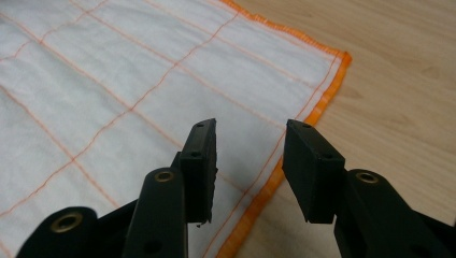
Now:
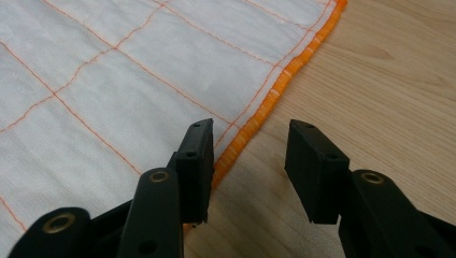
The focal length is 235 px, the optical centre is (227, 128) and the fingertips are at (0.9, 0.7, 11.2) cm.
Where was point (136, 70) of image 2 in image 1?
[152, 134]
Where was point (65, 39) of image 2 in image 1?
[84, 102]
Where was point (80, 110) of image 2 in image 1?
[98, 177]
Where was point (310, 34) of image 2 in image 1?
[317, 94]
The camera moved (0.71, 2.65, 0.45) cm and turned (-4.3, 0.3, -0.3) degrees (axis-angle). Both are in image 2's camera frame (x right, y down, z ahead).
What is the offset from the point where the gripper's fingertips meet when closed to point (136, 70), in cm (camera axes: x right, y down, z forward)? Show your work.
Match in image 1: (152, 134)
Lens distortion: small
With the camera's turn undone = (152, 134) rotated by (4.3, -0.3, 0.3) degrees = (151, 116)
Shift in y = 116 - 70 = 46 px
Pixels from centre = 116 - 128 = -12 px
Depth = (focal length × move down - pixels from centre × move ahead) / shift = (235 × 2.65 - (-12) × 0.45) / 46 = (622.75 - (-5.4)) / 46 = 628.15 / 46 = 13.7 cm
Right of the camera = (x - centre x) × depth / focal length = (136 - 227) × 13.7 / 235 = -5.3 cm
Down from the camera = (y - centre y) × depth / focal length = (70 - 128) × 13.7 / 235 = -3.4 cm
From the fingertips = (right, down, depth) - fingertips = (-5.3, -3.4, 13.7) - (0.9, 0.7, 11.2) = (-6.2, -4.1, 2.5) cm
Would closing now pinch that exact spot? no
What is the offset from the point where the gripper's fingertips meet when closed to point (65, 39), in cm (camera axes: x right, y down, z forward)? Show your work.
Match in image 1: (84, 102)
Lens distortion: small
With the camera's turn undone = (84, 102) rotated by (4.3, -0.3, 0.3) degrees = (81, 83)
Shift in y = 83 - 39 = 44 px
Pixels from centre = 83 - 128 = -45 px
Depth = (focal length × move down - pixels from centre × move ahead) / shift = (235 × 2.65 - (-45) × 0.45) / 44 = (622.75 - (-20.25)) / 44 = 643 / 44 = 14.6 cm
Right of the camera ≈ -10.2 cm
Down from the camera ≈ -5.6 cm
From the fingertips = (right, down, depth) - fingertips = (-10.2, -5.6, 14.6) - (0.9, 0.7, 11.2) = (-11.1, -6.3, 3.4) cm
Would closing now pinch that exact spot? no
